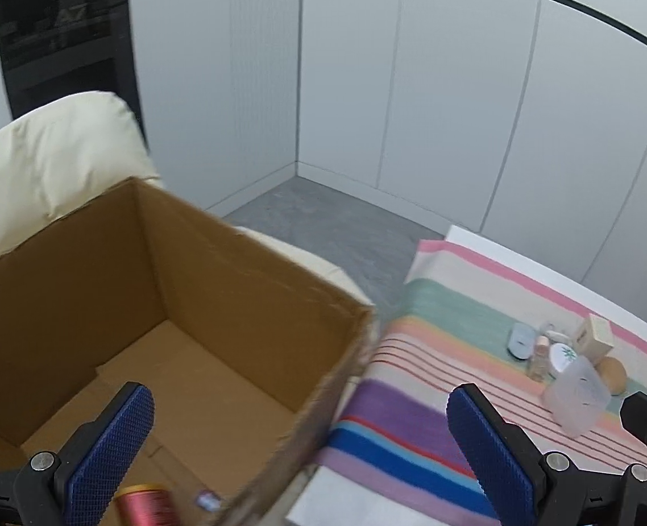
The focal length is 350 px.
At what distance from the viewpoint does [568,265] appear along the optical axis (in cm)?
107.9

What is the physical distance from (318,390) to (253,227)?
120.2 cm

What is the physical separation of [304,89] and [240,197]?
0.55 meters

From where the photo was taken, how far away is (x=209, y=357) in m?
0.41

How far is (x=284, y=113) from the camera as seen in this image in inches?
54.78

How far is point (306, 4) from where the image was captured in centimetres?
111.9

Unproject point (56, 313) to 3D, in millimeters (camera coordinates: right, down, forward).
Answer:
(-268, 47, 273)

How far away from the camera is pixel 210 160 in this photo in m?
1.17

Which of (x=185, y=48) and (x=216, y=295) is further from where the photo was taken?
(x=185, y=48)

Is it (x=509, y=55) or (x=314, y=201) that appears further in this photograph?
(x=314, y=201)

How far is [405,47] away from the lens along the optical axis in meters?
1.03

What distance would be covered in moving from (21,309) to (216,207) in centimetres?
110.8

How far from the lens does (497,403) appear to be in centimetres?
34.1

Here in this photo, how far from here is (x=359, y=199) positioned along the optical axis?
152.2 centimetres

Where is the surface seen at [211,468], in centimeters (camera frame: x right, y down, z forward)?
(-11.1, 20.7, 29.6)

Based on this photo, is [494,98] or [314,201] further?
[314,201]

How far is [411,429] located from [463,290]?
23.3cm

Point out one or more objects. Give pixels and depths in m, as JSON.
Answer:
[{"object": "open cardboard box", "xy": [245, 294], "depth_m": 0.293}, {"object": "frosted cup", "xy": [578, 402], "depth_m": 0.304}, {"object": "red can", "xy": [149, 522], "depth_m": 0.207}]
